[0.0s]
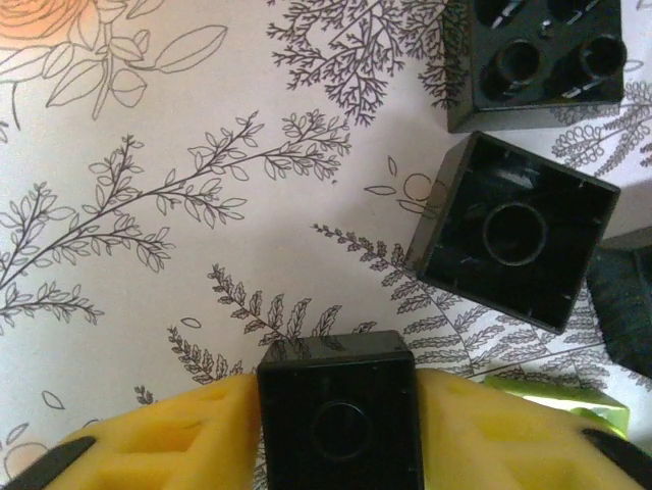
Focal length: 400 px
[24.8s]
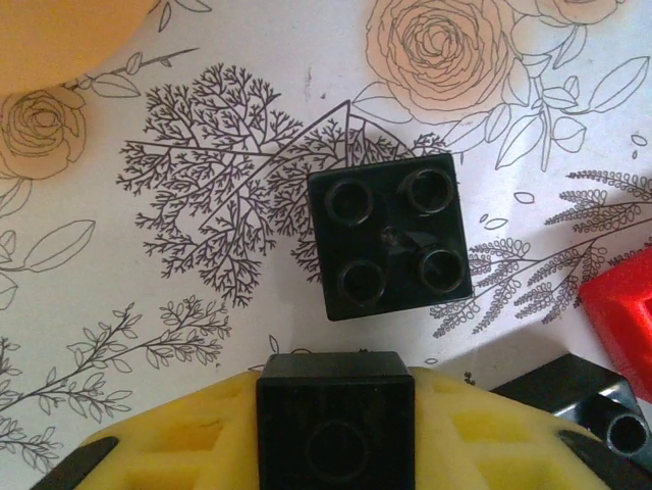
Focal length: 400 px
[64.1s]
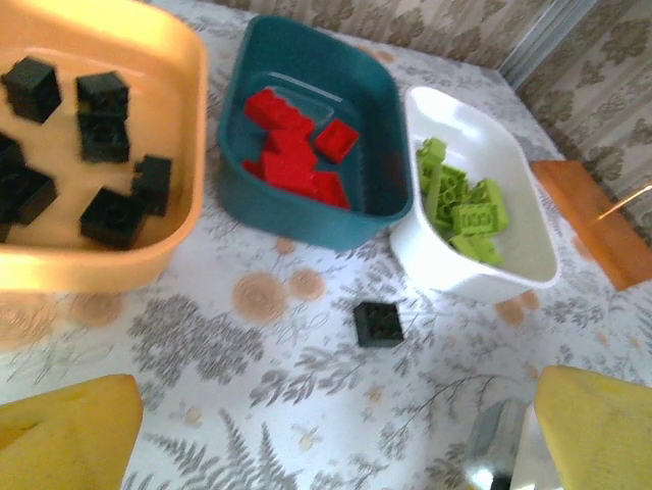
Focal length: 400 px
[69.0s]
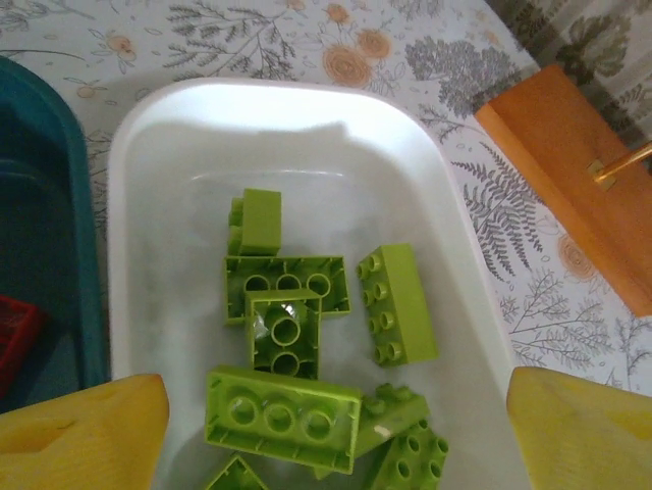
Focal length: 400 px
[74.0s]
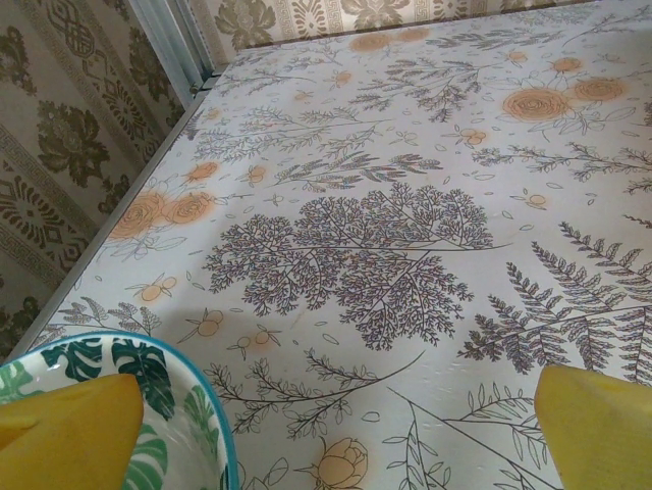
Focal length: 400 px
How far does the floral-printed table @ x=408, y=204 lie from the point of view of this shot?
22.6cm.
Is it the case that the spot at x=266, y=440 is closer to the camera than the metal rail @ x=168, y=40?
Yes.
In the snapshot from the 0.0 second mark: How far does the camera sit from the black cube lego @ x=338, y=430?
8.1cm.
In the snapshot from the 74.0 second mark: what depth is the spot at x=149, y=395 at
13.9cm.
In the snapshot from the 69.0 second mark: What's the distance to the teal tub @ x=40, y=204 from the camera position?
19.5cm.
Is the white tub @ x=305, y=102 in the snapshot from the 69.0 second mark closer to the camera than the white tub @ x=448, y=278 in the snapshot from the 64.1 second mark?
Yes.
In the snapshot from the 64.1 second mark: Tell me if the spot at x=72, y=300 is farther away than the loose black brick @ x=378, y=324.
No.
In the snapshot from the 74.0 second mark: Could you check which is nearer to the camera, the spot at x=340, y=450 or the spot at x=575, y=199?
The spot at x=340, y=450.
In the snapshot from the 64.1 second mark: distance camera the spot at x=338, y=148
39.7cm.
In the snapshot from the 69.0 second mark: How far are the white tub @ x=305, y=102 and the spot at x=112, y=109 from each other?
11.7cm.
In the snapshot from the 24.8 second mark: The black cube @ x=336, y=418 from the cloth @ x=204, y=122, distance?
7.7cm.
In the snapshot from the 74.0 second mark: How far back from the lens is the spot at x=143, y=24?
40.2cm.
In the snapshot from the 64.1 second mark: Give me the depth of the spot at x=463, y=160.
51.1cm.
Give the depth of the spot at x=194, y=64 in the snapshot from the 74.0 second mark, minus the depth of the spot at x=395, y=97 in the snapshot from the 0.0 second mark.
34.4cm.
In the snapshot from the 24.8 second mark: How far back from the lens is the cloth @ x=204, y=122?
10.0cm.
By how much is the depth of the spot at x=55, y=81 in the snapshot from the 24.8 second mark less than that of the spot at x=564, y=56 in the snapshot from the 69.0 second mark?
34.2cm.
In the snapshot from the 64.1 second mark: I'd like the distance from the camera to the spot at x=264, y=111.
37.9cm.
